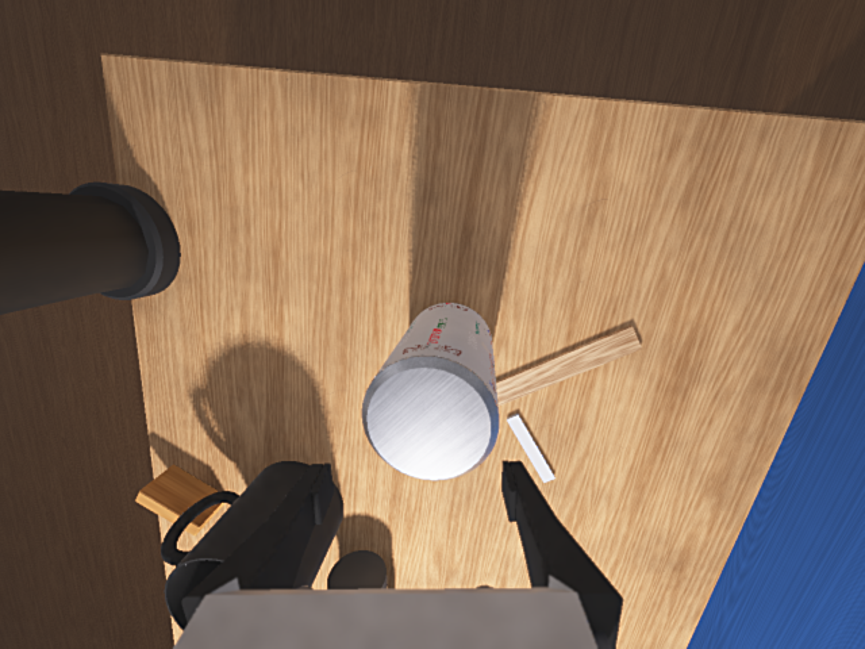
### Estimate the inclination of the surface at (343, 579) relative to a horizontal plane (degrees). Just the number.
90

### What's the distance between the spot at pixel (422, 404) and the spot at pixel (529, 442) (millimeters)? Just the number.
165

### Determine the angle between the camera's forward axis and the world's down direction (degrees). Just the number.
17

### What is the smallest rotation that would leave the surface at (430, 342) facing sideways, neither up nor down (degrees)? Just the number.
0

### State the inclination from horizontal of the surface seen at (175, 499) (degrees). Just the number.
90

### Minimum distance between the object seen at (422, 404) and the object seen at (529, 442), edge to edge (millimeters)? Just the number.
46

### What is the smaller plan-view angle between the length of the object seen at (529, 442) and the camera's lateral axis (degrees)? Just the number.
59

